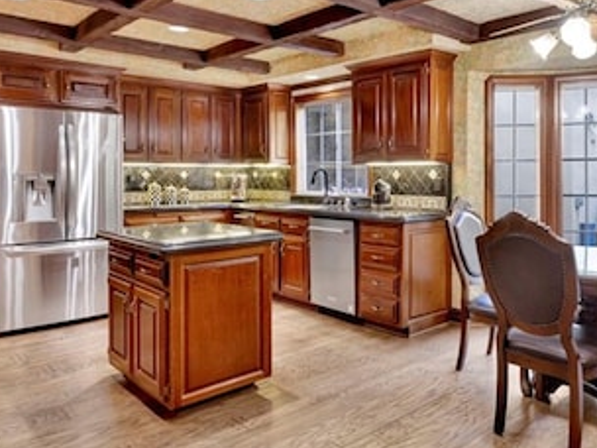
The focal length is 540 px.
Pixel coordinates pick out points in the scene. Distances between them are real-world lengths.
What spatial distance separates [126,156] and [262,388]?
335 centimetres

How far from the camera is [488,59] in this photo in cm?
415

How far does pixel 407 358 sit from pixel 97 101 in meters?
3.59

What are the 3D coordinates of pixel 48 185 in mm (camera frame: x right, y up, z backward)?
(-2029, 348, -4814)

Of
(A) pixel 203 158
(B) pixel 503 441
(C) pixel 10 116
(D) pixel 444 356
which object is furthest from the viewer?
(A) pixel 203 158

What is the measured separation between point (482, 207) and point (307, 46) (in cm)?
208

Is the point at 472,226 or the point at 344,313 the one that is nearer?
the point at 472,226

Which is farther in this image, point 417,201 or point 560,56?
point 417,201

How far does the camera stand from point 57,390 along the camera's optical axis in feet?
11.4

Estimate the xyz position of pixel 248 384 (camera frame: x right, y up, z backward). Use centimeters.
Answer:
(-26, -91, -327)

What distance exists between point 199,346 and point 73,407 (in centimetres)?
78

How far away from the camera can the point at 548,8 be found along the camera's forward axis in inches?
140

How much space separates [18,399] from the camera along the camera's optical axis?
336 centimetres

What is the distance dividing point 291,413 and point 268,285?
0.69 metres

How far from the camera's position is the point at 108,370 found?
12.3ft

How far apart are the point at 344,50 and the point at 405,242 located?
1979 millimetres

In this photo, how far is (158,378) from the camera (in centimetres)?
302

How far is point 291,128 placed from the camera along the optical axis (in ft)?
20.6

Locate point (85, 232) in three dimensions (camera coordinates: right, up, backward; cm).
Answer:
(-179, -5, -499)

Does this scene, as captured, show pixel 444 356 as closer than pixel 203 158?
Yes

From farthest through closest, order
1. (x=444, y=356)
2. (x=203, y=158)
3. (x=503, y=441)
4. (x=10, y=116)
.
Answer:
1. (x=203, y=158)
2. (x=10, y=116)
3. (x=444, y=356)
4. (x=503, y=441)

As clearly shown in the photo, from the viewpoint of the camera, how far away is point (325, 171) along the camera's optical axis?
599cm

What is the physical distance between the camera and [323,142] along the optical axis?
6028 millimetres
